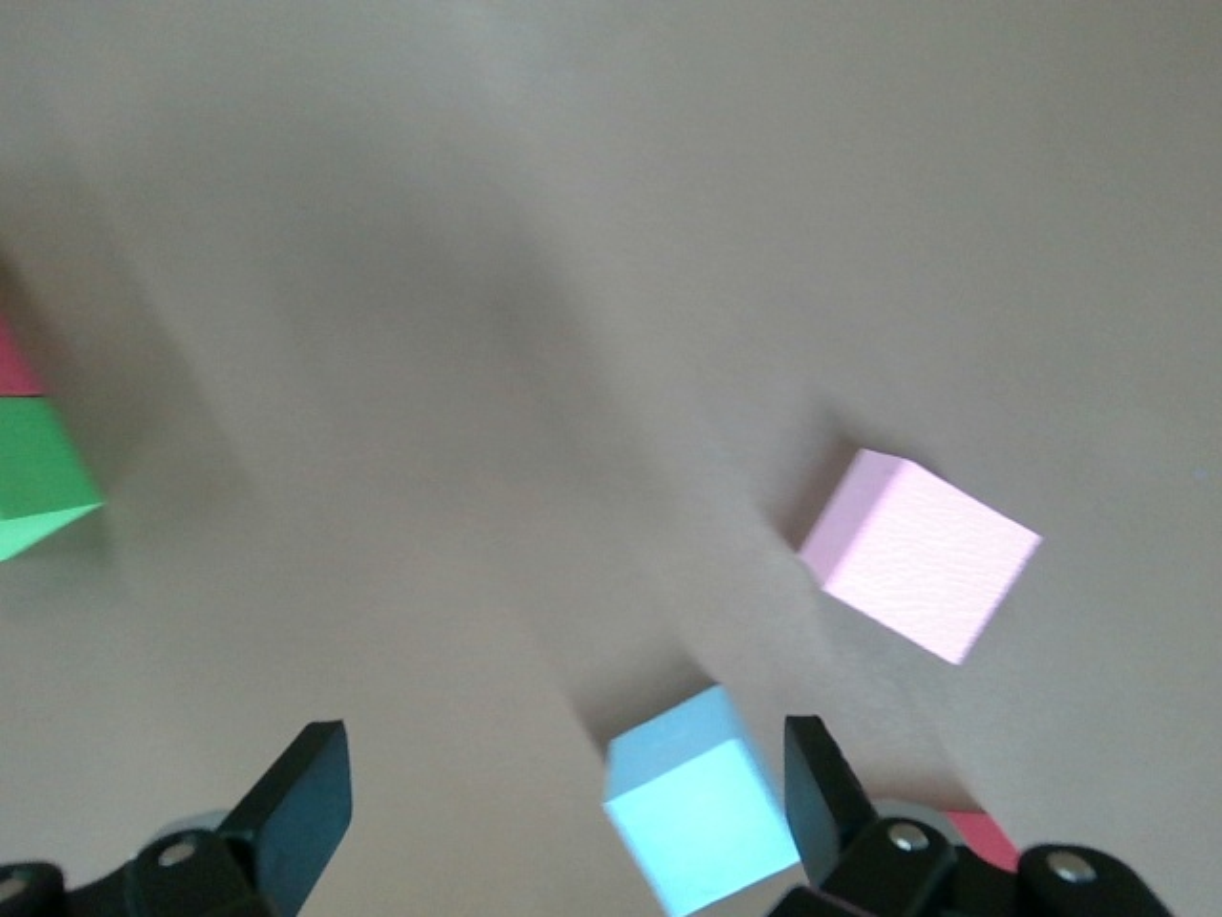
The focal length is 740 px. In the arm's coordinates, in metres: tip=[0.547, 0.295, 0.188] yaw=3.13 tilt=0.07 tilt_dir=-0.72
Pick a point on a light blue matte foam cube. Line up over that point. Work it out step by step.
Light blue matte foam cube: at (694, 807)
Going straight down, the gripper lands at: (611, 559)
Offset right in the image ≈ 0.035 m
Offset up in the image ≈ -0.093 m
Image right, in the arm's axes = (cos(yaw), sin(yaw)) = (cos(3.13), sin(3.13)) = (-1.000, 0.012)
Image up, in the arm's axes = (-sin(yaw), cos(yaw)) = (-0.012, -1.000)
Move = offset right × image right + offset up × image up = 0.035 × (-1.000, 0.012) + (-0.093) × (-0.012, -1.000) = (-0.034, 0.093) m
New position = tip + move = (0.547, 0.295) + (-0.034, 0.093) = (0.513, 0.388) m
Length of the move = √((-0.034)² + 0.093²) = 0.099 m
Already lined up (within 0.02 m)? 0.099 ≥ 0.02, so no
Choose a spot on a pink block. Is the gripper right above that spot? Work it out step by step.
Pink block: at (902, 545)
Going straight down, the gripper lands at: (611, 559)
Offset right in the image ≈ 0.117 m
Offset up in the image ≈ 0.016 m
Image right, in the arm's axes = (cos(yaw), sin(yaw)) = (cos(3.13), sin(3.13)) = (-1.000, 0.012)
Image up, in the arm's axes = (-sin(yaw), cos(yaw)) = (-0.012, -1.000)
Move = offset right × image right + offset up × image up = 0.117 × (-1.000, 0.012) + 0.016 × (-0.012, -1.000) = (-0.117, -0.015) m
New position = tip + move = (0.547, 0.295) + (-0.117, -0.015) = (0.430, 0.280) m
Length of the move = √((-0.117)² + (-0.015)²) = 0.118 m
Lined up (within 0.02 m)? 0.118 ≥ 0.02, so no
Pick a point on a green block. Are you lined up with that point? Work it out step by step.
Green block: at (48, 491)
Going straight down, the gripper lands at: (611, 559)
Offset right in the image ≈ -0.256 m
Offset up in the image ≈ 0.037 m
Image right, in the arm's axes = (cos(yaw), sin(yaw)) = (cos(3.13), sin(3.13)) = (-1.000, 0.012)
Image up, in the arm's axes = (-sin(yaw), cos(yaw)) = (-0.012, -1.000)
Move = offset right × image right + offset up × image up = -0.256 × (-1.000, 0.012) + 0.037 × (-0.012, -1.000) = (0.256, -0.040) m
New position = tip + move = (0.547, 0.295) + (0.256, -0.040) = (0.803, 0.255) m
Length of the move = √(0.256² + (-0.040)²) = 0.259 m
Lined up (within 0.02 m)? 0.259 ≥ 0.02, so no
